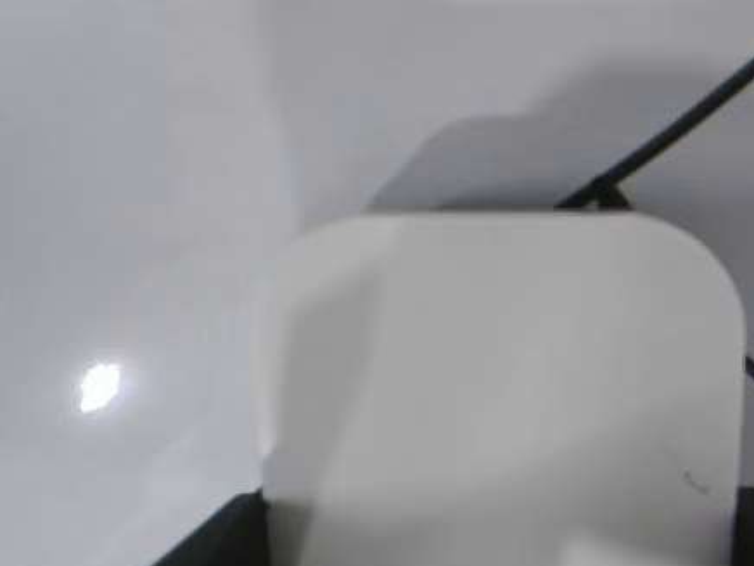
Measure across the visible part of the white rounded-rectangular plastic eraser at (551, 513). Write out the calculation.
True size ≈ 6.0 cm
Opposite edges: (268, 513), (732, 513)
Size in the image = 732 - 268 = 464 px
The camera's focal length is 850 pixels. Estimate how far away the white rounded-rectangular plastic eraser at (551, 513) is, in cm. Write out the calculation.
Distance = focal length × true size / size in the image = 850 × 6.0 / 464 = 11.0 cm
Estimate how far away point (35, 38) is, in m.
0.13
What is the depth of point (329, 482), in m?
0.11
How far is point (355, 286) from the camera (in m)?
0.11
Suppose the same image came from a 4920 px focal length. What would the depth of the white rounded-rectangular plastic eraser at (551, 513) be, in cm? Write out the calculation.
Distance = focal length × true size / size in the image = 4920 × 6.0 / 464 = 63.6 cm
